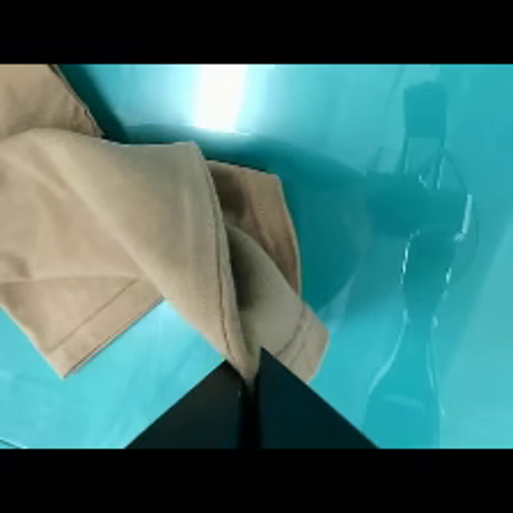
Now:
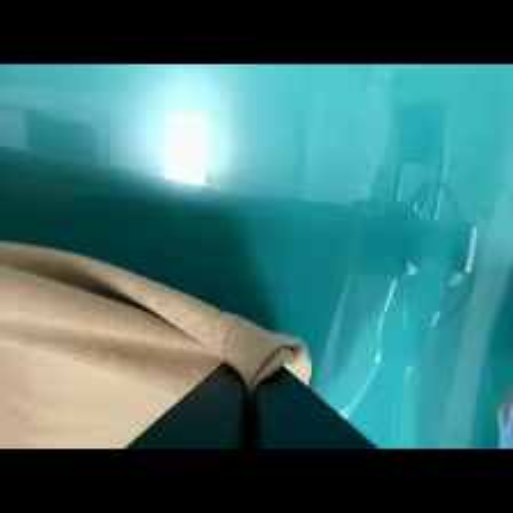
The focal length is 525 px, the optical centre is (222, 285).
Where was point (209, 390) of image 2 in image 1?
on the gripper
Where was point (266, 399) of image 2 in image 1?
on the gripper
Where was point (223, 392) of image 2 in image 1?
on the gripper
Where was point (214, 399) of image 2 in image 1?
on the gripper
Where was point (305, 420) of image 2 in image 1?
on the gripper
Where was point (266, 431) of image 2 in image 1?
on the gripper
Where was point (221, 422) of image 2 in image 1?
on the gripper
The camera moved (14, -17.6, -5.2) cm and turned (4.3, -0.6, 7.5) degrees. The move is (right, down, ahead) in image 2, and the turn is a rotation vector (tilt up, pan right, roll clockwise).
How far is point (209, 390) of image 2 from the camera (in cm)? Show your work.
Match in image 1: it moves with the camera, so can't triangulate
Depth ~ 13.2 cm
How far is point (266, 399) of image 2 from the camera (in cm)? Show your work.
Match in image 1: it moves with the camera, so can't triangulate
Depth ~ 13.2 cm
